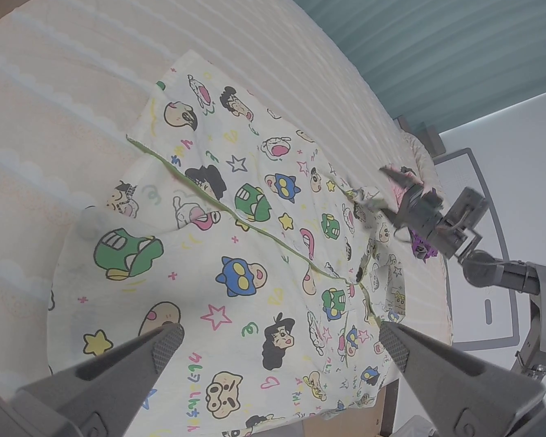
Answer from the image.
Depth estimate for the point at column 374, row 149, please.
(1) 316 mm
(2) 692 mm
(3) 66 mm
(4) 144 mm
2
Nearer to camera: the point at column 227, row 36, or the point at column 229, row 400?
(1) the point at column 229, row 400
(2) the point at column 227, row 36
1
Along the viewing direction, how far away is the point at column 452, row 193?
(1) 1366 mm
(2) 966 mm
1
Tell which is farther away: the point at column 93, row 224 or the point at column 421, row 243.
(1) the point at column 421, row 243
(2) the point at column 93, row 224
1
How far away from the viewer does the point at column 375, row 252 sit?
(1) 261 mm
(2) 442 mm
2
